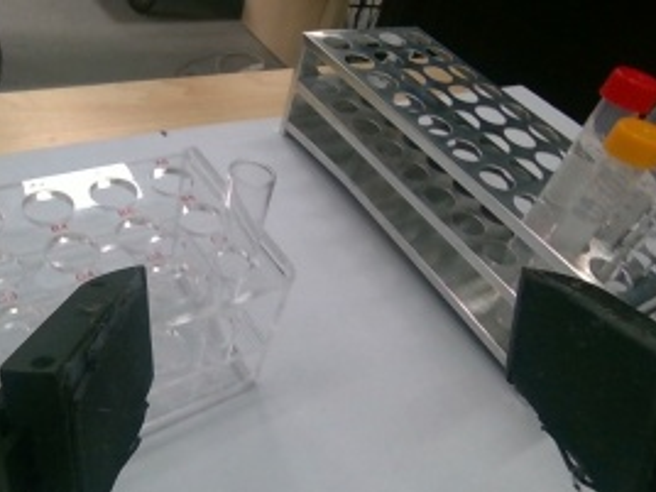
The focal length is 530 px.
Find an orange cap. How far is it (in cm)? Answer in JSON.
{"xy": [637, 143], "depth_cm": 19.8}
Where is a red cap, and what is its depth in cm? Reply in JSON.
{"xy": [632, 89], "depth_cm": 21.8}
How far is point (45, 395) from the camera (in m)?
0.063
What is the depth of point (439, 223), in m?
0.283
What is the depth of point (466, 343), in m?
0.287
